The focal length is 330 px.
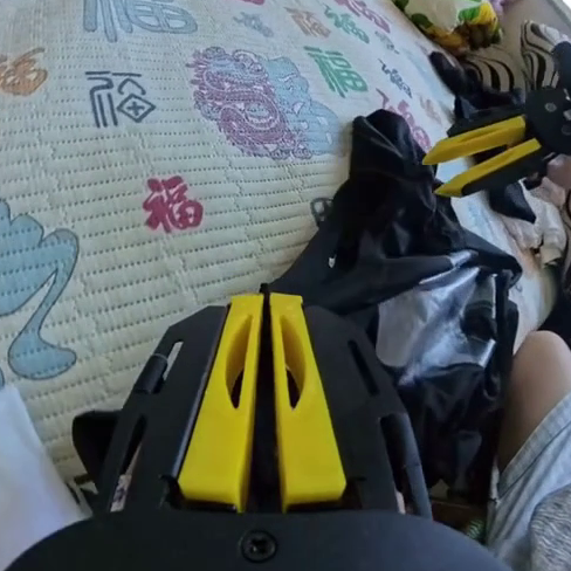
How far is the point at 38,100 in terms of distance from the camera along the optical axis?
0.21 m

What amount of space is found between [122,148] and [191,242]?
0.11 m

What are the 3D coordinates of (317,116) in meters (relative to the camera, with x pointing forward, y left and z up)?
(0.398, -0.044, 0.220)

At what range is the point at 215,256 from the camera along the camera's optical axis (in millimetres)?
271

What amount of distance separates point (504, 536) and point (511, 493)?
0.08 meters

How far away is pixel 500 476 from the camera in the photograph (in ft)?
1.45

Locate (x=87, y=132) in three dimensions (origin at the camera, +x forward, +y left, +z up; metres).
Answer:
(0.235, 0.169, 0.133)

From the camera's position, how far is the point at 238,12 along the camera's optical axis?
402 millimetres

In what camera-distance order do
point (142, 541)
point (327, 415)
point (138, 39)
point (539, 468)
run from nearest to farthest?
point (142, 541) → point (327, 415) → point (138, 39) → point (539, 468)

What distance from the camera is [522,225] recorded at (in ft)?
2.28

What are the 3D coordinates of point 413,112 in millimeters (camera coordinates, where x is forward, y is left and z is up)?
(564, -251, 333)

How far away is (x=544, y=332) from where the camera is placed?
24.30 inches

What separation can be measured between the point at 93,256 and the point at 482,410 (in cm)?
49.7

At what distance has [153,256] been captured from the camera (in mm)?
243

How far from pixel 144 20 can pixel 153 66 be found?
9.6 centimetres

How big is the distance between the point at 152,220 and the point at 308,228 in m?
0.16

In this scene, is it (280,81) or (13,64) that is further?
(280,81)

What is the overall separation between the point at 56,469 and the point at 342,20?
0.84 m

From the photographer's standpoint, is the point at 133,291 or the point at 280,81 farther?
the point at 280,81

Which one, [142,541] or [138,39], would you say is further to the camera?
[138,39]

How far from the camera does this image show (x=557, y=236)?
0.73 m

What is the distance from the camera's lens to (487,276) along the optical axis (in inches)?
18.32

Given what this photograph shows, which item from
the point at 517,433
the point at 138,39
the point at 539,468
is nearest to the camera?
the point at 138,39
